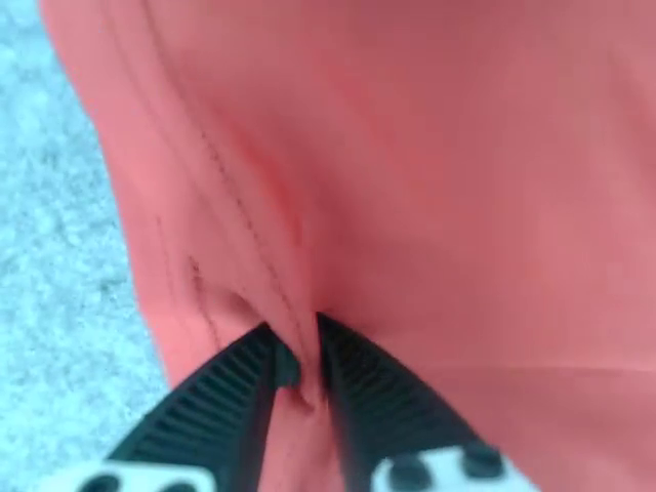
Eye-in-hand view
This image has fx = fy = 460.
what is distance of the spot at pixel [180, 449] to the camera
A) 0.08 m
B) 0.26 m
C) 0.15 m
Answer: A
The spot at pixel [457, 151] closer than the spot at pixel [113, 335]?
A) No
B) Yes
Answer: B
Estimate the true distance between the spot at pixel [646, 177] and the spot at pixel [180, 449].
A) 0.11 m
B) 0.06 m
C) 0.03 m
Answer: A
